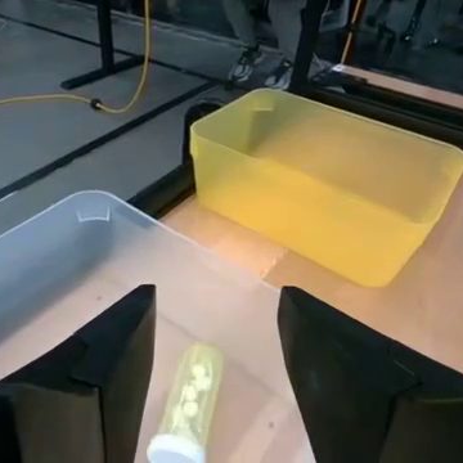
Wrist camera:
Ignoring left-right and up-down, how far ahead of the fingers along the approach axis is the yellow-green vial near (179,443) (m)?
about 0.045 metres

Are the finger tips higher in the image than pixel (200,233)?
no

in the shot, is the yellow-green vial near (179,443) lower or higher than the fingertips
lower

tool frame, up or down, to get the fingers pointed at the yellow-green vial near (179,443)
down

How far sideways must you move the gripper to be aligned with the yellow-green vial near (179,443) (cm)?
1.1 centimetres to the left

